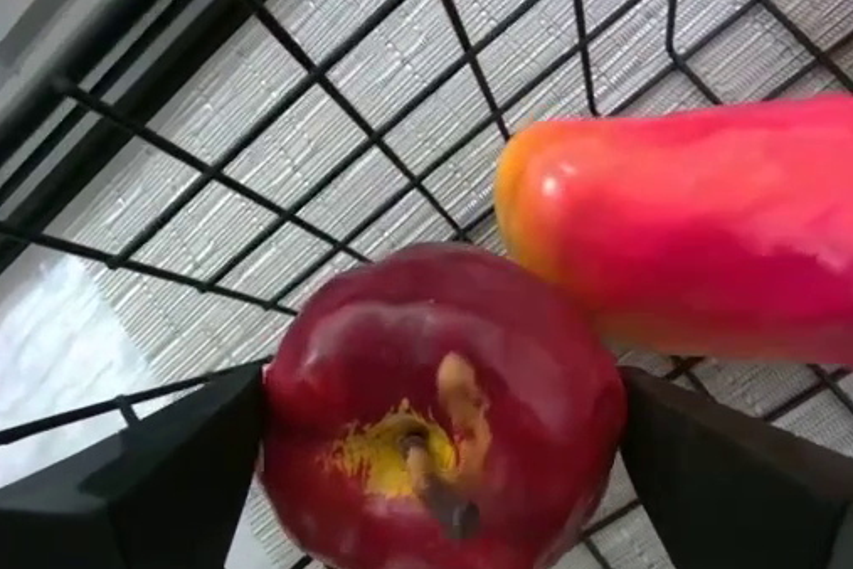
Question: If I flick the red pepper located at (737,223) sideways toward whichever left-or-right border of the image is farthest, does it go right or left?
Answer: left

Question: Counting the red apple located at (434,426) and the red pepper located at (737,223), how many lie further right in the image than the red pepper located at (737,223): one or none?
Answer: none

